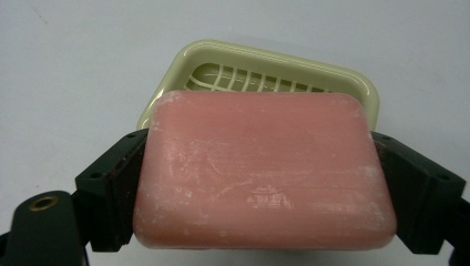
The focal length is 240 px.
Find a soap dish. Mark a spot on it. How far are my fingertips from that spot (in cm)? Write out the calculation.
Where the fingertips would meet: at (253, 146), depth: about 11.2 cm
Soap dish: at (364, 92), depth: about 12.8 cm
Forward = object depth - fingertip depth = 12.8 - 11.2 = 1.6 cm
Right of the fingertips: about 6.0 cm
Down from the fingertips: about -2.8 cm
Distance = sqrt(forward^2 + right^2 + down^2) = sqrt(1.6^2 + 6.0^2 + (-2.8)^2) = 6.8 cm
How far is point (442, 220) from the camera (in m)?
0.06
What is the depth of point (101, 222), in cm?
6.4
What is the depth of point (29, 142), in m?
0.18
